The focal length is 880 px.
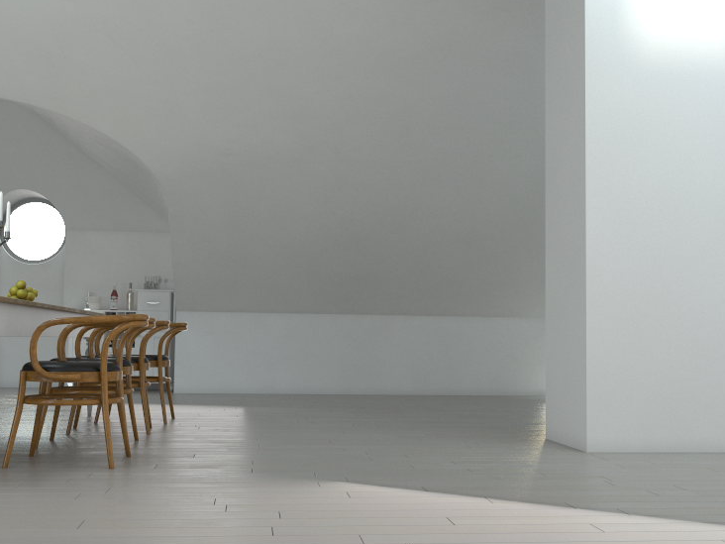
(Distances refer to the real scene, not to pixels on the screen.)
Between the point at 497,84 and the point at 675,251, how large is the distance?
301cm

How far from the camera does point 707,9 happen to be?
17.4ft

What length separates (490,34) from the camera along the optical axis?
7283mm

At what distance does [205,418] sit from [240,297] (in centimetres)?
308

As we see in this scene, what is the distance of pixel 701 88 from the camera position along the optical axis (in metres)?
5.27

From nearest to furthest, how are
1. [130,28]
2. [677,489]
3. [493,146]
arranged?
[677,489] → [130,28] → [493,146]

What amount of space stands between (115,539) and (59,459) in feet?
6.16

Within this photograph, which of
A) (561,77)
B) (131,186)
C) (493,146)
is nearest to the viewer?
(561,77)

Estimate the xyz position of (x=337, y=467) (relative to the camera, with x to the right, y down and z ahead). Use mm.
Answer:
(-123, 950, 4265)

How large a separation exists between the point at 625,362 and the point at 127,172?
5.87 metres

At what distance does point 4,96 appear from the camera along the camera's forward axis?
743cm

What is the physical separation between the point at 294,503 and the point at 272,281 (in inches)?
248

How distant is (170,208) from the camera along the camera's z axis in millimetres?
8557

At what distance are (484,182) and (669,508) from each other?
5538 mm

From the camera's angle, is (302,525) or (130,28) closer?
(302,525)

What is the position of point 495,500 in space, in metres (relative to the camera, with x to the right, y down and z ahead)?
(0.52, 0.89, 3.43)

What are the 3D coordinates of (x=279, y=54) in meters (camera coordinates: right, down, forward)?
(-0.69, -1.81, 7.29)

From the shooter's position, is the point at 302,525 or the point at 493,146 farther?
the point at 493,146

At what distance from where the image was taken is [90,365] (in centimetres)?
416

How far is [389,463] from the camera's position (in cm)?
443

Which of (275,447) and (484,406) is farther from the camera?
(484,406)

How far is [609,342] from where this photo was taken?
507 centimetres

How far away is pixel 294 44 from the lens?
7.23m
